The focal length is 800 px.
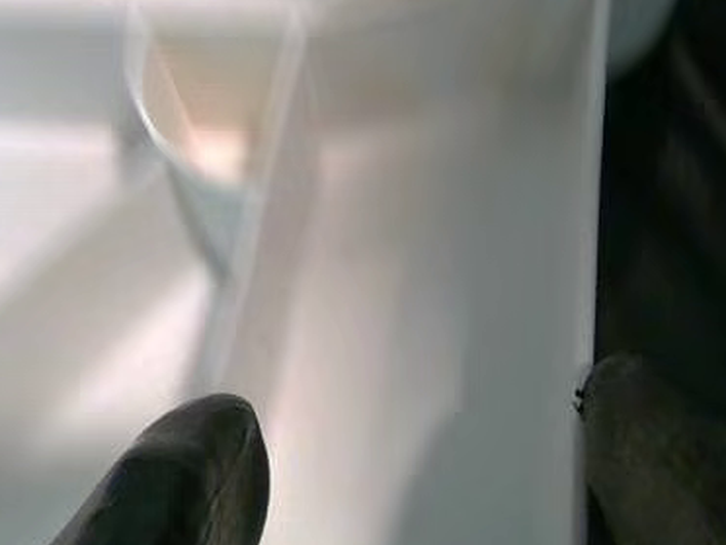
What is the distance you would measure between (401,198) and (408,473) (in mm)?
58

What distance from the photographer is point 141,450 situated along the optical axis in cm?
7.7

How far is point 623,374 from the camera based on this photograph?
84mm

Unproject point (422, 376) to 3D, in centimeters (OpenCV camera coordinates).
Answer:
(1.1, 1.9, 14.8)

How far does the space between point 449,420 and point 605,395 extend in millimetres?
58

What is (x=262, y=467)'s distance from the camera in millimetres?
99

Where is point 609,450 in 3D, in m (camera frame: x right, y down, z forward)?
(0.026, 0.019, 0.085)

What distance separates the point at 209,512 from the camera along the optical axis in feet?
0.25

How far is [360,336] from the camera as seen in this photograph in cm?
15.5

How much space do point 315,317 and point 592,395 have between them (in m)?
0.08

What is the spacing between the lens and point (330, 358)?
0.15 meters

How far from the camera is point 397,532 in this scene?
0.444ft

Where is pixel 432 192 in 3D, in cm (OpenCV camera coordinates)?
(1.5, -1.7, 17.0)

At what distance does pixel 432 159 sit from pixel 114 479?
11.8 centimetres

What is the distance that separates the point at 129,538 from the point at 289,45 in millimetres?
131

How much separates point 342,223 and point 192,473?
0.10 m

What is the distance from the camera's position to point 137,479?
70 mm

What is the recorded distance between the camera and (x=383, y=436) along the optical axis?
14.6 cm
